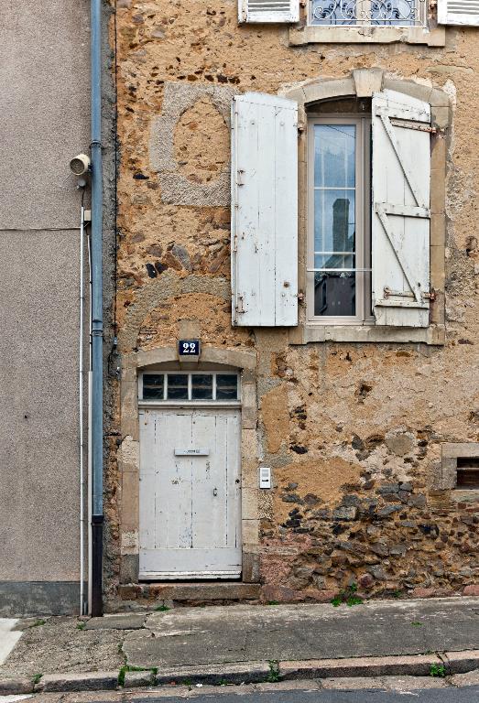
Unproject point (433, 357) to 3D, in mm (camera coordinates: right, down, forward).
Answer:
(1799, 55, 8633)

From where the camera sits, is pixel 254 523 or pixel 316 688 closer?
pixel 316 688

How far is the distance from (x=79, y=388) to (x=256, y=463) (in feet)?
5.78

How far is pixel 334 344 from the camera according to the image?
8578 mm

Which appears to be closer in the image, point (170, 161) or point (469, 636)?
point (469, 636)

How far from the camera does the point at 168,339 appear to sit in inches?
336

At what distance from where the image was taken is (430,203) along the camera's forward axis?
865 cm

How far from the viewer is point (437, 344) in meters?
8.61

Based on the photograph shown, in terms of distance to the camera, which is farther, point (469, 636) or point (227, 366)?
point (227, 366)

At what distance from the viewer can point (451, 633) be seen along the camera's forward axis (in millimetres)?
7273

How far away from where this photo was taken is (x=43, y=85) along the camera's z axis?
859 centimetres

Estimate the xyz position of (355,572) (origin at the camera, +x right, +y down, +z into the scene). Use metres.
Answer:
(1.06, 2.02, 8.52)

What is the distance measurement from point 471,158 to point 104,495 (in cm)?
460

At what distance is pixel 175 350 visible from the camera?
335 inches

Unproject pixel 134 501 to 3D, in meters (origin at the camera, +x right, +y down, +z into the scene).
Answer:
(-0.96, 1.36, 8.47)

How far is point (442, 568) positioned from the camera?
852cm

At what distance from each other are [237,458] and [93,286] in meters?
2.06

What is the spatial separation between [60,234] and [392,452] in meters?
3.65

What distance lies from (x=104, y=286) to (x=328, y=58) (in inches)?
116

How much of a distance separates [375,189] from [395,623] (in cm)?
381

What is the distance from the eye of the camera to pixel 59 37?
28.1ft
